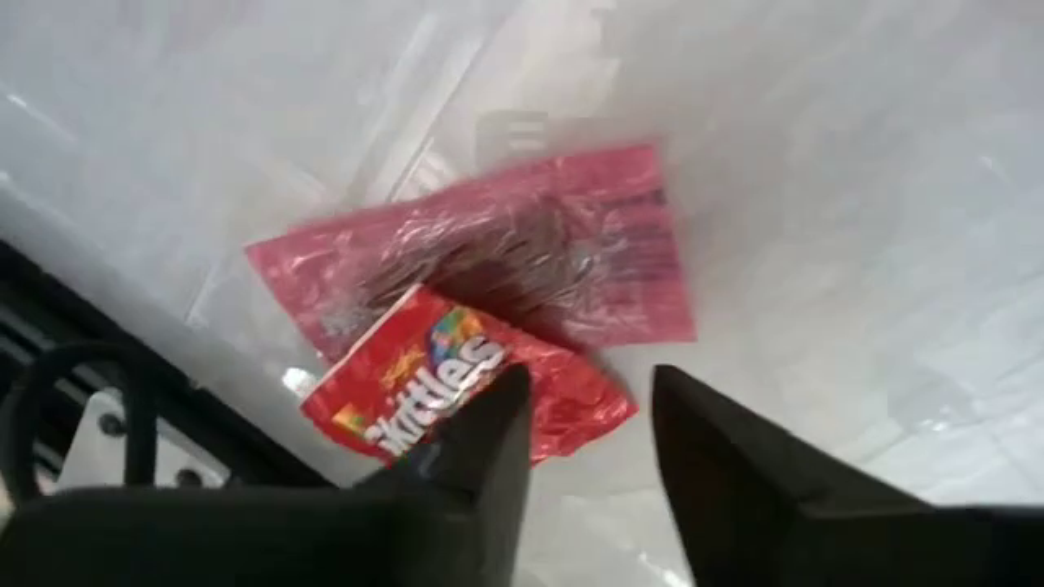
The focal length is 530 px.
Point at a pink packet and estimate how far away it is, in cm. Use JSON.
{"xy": [522, 253], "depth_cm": 13.2}
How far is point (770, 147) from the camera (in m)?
0.114
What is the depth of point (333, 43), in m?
0.125
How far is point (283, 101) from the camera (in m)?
0.135
